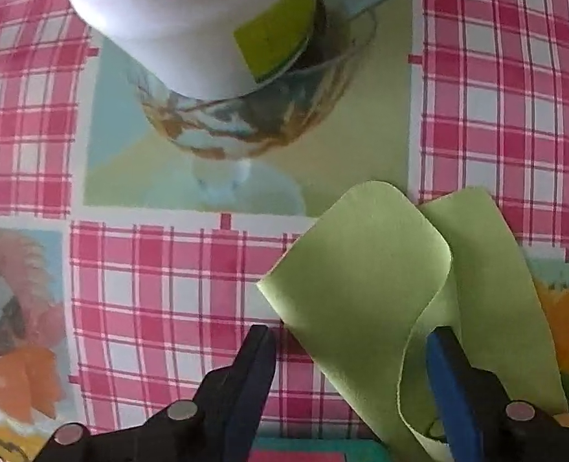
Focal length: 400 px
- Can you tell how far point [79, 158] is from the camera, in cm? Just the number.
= 13
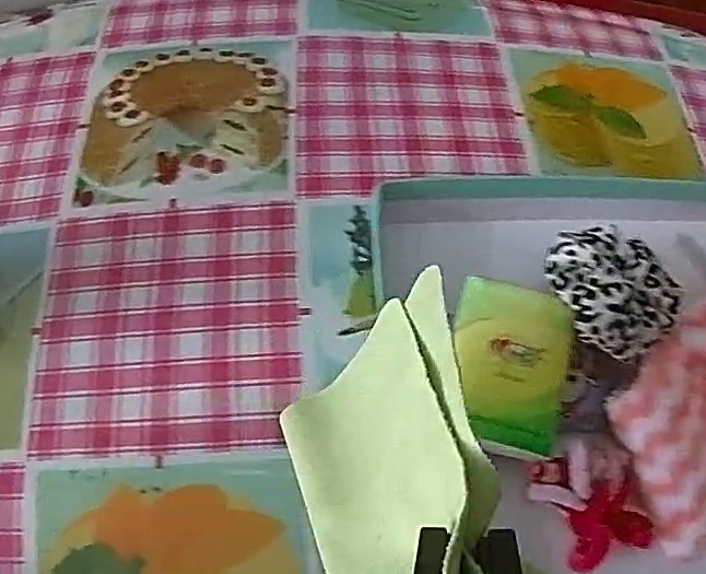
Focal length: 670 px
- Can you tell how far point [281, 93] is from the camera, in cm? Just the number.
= 37
